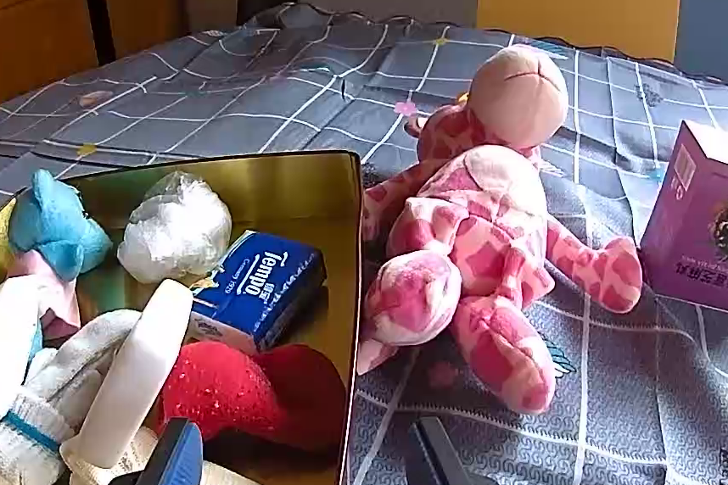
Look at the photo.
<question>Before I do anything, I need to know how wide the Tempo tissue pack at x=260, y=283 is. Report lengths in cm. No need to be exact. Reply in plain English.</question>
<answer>The width of the Tempo tissue pack at x=260, y=283 is 5 centimeters.</answer>
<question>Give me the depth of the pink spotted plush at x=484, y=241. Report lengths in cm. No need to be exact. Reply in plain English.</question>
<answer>The pink spotted plush at x=484, y=241 sits 25 centimeters from the camera.</answer>
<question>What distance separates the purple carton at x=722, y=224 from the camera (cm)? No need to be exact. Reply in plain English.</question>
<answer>From the viewpoint of this photo, the purple carton at x=722, y=224 is 26 centimeters away.</answer>
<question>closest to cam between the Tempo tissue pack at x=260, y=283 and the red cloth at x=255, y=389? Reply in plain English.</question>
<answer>Of the Tempo tissue pack at x=260, y=283 and the red cloth at x=255, y=389, nearest the camera position is the red cloth.</answer>
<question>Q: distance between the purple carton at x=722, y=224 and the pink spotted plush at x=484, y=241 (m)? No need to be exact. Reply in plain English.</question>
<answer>The purple carton at x=722, y=224 and the pink spotted plush at x=484, y=241 sit about 0.18 meters from each other.</answer>
